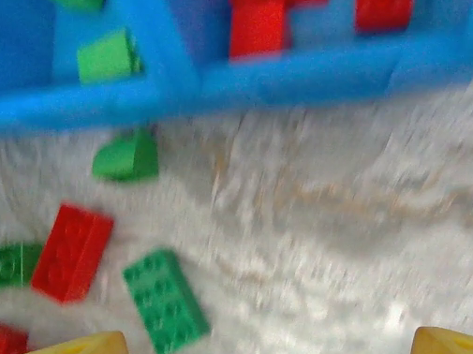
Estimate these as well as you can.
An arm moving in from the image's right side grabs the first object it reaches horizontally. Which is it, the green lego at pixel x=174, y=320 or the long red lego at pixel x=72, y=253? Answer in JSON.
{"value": "the green lego"}
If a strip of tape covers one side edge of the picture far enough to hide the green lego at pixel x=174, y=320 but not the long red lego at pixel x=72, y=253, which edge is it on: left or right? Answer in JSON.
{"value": "right"}
